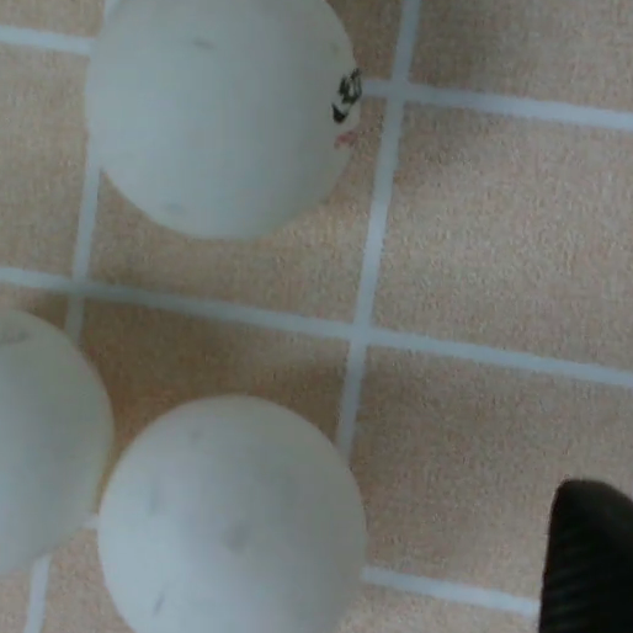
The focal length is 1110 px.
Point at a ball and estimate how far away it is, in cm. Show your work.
Location: (230, 517)
Opposite edges: (132, 629), (331, 445)
Size in pixels = sqrt((331 - 132)^2 + (629 - 445)^2) = 271 px
Physical size: about 3.8 cm
Depth = focal length * physical size / size in pixels = 1110 * 3.8 / 271 = 15.6 cm
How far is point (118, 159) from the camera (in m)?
0.152
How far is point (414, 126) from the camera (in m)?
0.177
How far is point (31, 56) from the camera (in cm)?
18.4
